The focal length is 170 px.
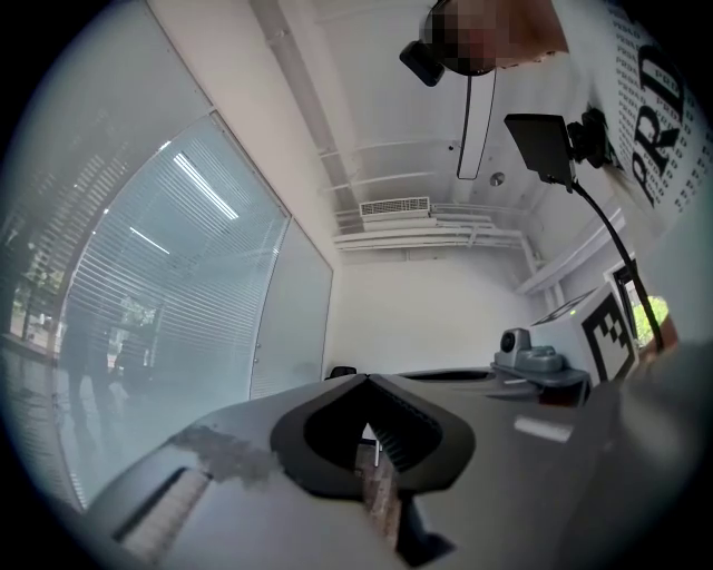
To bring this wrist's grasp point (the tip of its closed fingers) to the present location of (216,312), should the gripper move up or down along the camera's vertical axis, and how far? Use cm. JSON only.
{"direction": "down", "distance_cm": 11.3}

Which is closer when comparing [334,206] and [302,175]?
[302,175]

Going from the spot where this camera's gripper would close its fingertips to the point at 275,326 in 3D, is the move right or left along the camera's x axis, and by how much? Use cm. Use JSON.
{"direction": "left", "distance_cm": 72.4}

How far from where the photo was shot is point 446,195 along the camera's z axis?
2.29 meters

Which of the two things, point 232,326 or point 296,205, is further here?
point 296,205

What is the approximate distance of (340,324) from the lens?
2548mm

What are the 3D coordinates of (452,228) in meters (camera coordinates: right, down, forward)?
(1.385, -0.824, 2.219)

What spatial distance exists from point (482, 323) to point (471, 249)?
1.32 metres

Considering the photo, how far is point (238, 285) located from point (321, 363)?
151.2 cm

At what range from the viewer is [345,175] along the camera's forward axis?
228.4 centimetres

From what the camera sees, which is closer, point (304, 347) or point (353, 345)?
point (304, 347)

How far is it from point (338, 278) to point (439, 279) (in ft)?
5.43

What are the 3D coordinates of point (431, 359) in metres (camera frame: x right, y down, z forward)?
(0.991, 1.013, 2.069)

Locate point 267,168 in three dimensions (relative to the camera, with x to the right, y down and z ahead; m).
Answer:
(-0.797, -1.024, 1.202)

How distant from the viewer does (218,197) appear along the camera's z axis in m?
0.81

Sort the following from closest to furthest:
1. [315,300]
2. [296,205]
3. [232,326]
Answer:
[232,326] → [296,205] → [315,300]

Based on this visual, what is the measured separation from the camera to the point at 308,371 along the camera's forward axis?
1747mm

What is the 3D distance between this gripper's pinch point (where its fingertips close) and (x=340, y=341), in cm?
247.3

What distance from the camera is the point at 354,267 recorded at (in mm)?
2953

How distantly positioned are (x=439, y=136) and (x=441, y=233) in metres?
1.33

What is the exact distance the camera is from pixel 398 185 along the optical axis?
7.664 feet

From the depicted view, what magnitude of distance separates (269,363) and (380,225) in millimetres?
2208

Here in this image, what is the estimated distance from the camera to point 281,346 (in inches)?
54.55

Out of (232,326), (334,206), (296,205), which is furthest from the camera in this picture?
(334,206)

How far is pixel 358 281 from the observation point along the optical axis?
282.0cm

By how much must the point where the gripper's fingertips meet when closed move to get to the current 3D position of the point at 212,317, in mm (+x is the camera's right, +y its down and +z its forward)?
(-867, 142, 686)

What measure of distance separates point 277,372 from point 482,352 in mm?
2523
